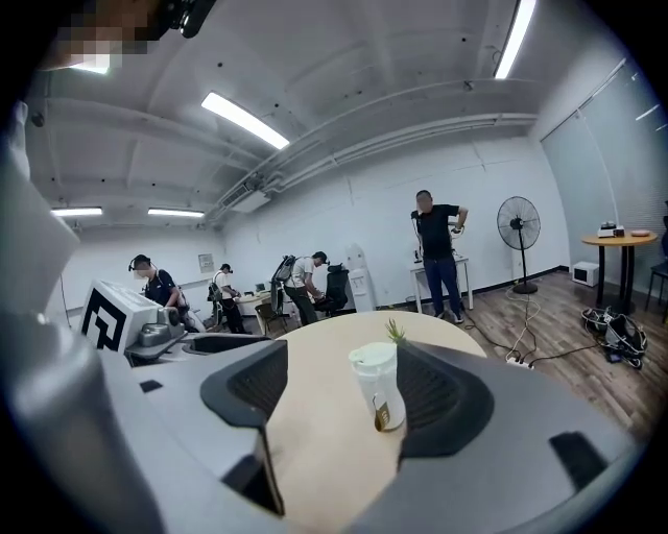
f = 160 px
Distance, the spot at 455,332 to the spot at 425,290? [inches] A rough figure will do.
87 in
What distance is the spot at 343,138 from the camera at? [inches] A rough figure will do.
98 in
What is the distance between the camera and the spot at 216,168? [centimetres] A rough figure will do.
245 cm
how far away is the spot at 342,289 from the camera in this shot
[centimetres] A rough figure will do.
259 cm
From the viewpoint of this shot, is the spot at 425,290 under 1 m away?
no
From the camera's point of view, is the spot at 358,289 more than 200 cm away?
yes
